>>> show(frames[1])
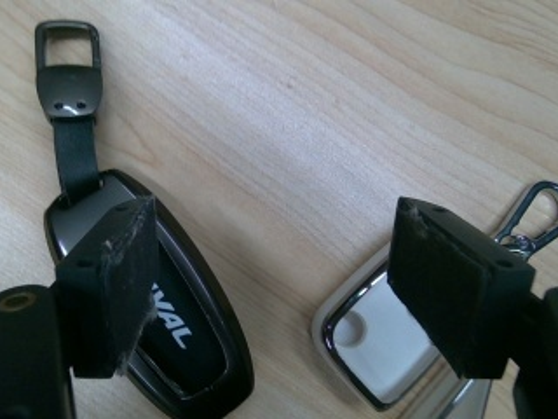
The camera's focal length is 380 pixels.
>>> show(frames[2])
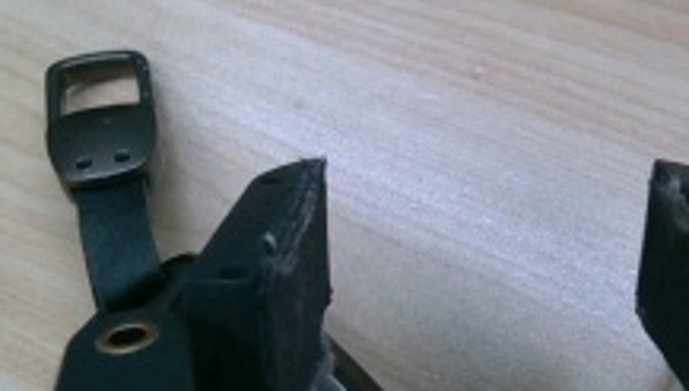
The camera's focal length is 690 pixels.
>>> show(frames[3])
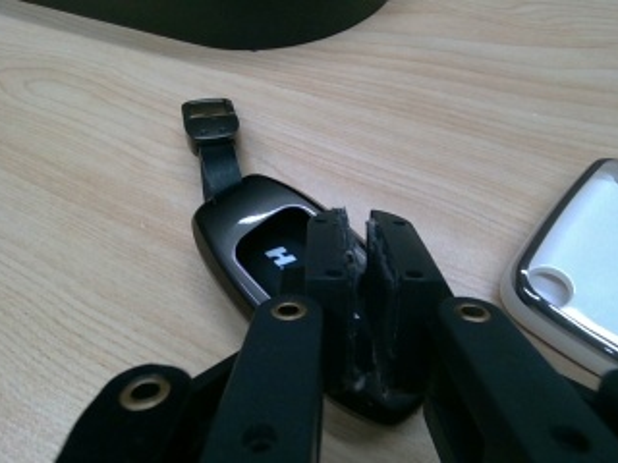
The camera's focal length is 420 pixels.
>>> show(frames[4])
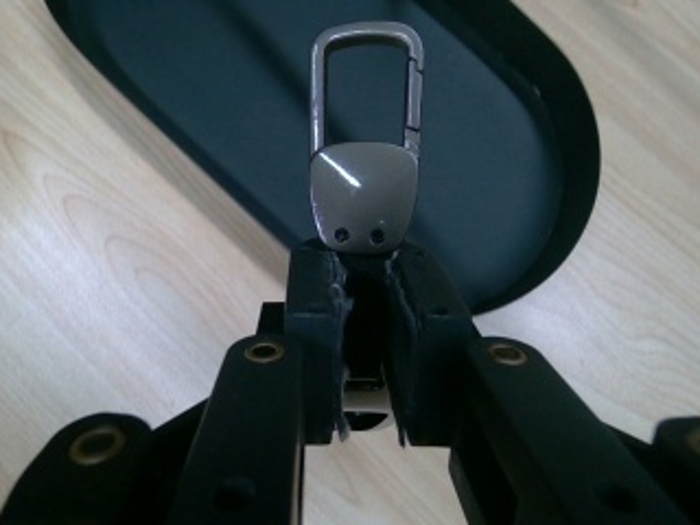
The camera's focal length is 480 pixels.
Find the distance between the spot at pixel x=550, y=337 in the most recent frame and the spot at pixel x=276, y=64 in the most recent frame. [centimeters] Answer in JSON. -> {"value_cm": 19.4}
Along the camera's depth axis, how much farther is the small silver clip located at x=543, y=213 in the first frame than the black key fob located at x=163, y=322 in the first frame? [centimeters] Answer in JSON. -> {"value_cm": 4.8}
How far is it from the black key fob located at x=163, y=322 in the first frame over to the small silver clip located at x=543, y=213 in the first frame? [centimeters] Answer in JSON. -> {"value_cm": 16.0}
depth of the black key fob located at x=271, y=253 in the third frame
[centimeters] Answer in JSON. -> {"value_cm": 12.8}
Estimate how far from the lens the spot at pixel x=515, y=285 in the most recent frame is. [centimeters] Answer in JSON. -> {"value_cm": 23.9}
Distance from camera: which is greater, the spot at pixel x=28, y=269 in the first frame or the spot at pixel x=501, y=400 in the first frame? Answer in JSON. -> {"value": "spot at pixel x=501, y=400 in the first frame"}
